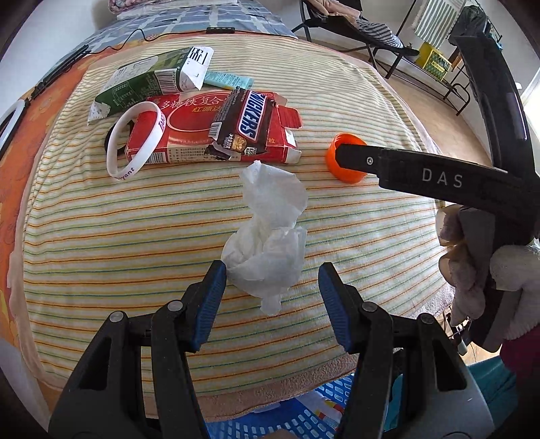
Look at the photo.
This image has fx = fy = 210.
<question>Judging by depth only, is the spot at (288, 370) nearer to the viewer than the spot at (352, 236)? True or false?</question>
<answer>true</answer>
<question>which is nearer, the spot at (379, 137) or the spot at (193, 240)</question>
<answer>the spot at (193, 240)</answer>
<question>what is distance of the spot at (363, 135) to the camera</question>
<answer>23.4 cm</answer>
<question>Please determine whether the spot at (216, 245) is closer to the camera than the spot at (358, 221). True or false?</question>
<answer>true</answer>
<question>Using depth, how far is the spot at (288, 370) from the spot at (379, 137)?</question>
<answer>28.5 cm</answer>
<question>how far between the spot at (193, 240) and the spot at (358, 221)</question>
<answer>13.8 cm</answer>
